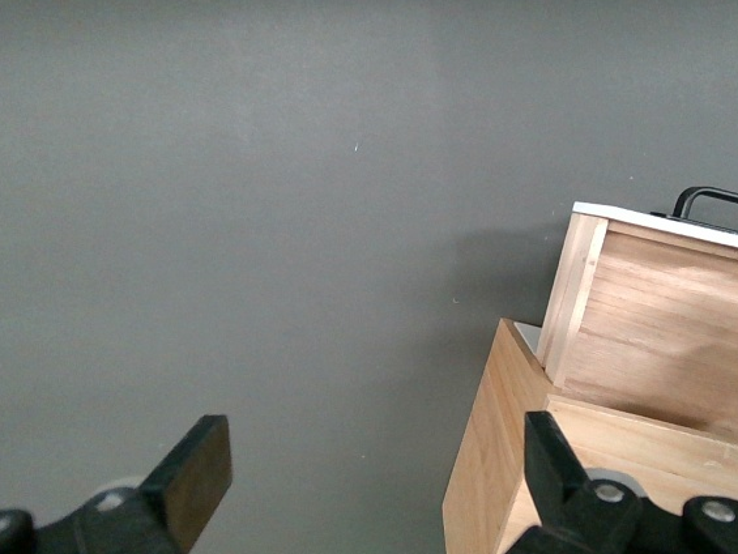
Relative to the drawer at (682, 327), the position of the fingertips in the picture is lower.
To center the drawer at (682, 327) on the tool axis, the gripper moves 0.259 metres right and 0.030 metres down.
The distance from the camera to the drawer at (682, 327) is 0.464 metres.
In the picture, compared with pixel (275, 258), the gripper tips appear lower.
